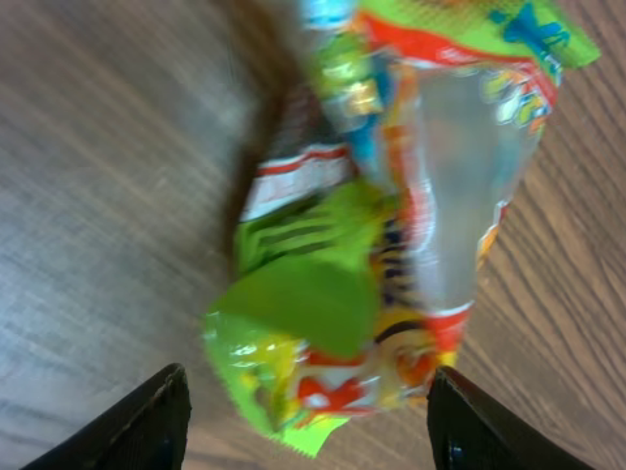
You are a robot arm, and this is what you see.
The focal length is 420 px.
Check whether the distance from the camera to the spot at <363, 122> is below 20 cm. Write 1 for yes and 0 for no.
1
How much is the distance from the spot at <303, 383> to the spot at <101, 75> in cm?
10.0 cm
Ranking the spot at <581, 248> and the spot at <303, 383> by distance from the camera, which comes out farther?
the spot at <581, 248>
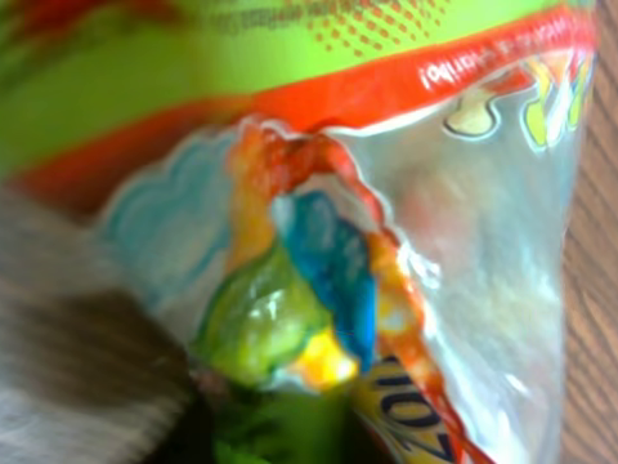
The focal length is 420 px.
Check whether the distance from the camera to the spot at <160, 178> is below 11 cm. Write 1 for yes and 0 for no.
1
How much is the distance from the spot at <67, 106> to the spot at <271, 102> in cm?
3.7 cm
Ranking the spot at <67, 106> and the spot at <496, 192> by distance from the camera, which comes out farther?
the spot at <496, 192>
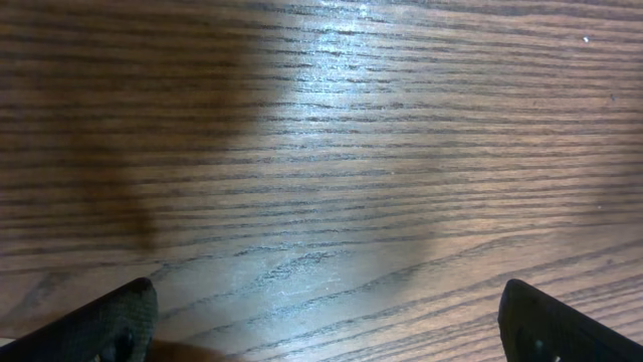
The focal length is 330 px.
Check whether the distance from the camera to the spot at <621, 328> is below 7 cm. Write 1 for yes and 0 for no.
0
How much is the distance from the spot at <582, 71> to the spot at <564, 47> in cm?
1.3 cm
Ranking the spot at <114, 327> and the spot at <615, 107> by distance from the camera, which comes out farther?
the spot at <615, 107>
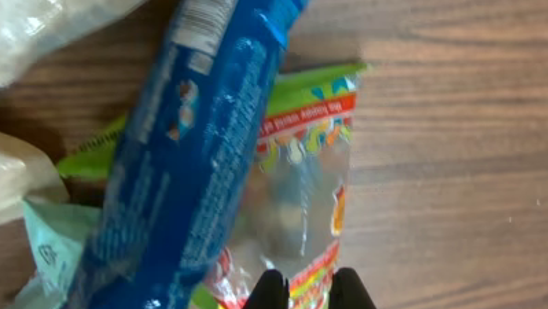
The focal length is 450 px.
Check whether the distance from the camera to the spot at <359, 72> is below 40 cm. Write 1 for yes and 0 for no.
1
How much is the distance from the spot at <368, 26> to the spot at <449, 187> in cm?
10.5 cm
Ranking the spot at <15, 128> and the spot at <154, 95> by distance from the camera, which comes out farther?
the spot at <15, 128>
